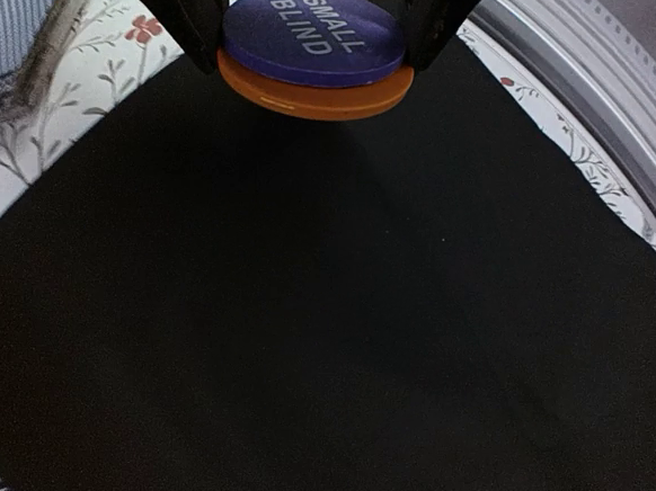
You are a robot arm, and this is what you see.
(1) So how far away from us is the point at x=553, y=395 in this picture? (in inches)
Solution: Close to 5 in.
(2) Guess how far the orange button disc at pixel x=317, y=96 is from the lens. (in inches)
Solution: It's 3 in away.
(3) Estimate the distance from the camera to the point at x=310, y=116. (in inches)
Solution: Looks like 3 in.
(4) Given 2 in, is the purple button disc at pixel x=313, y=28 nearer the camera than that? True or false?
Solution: False
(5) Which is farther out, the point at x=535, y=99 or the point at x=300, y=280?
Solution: the point at x=535, y=99
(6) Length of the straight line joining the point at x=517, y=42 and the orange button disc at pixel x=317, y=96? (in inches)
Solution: roughly 7 in
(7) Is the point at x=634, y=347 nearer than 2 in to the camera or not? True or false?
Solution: False
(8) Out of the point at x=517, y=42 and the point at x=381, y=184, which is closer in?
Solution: The point at x=381, y=184 is the nearer one.
